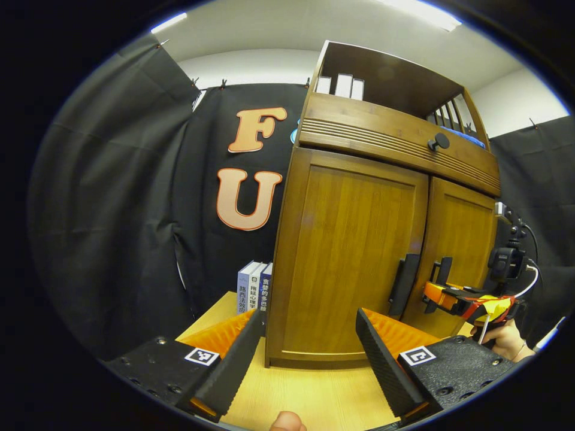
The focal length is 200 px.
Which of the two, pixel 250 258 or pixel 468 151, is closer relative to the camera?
pixel 468 151

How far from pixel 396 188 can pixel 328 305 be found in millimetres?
273

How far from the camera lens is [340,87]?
378 mm

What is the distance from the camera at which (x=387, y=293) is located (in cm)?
30.0

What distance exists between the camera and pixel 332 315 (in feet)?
1.01

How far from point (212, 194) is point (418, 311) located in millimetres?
931

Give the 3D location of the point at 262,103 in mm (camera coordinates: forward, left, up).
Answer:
(841, 149, 660)

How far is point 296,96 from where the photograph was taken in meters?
0.83

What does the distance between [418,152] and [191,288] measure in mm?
1130

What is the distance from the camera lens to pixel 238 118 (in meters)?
0.85

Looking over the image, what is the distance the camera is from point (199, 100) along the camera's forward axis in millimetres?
863

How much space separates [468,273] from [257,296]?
0.56 meters

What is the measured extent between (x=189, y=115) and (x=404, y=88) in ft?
3.44

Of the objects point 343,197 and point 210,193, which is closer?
point 343,197

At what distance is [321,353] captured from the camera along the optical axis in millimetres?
313

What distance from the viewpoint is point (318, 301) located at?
1.010ft

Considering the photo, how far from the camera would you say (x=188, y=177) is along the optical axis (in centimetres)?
83.4

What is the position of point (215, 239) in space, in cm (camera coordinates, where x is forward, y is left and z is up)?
(88.6, 35.5, -12.8)

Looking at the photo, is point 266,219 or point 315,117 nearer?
point 315,117

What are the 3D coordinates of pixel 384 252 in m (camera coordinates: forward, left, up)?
(0.302, -0.170, -0.076)

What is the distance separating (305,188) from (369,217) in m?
0.12
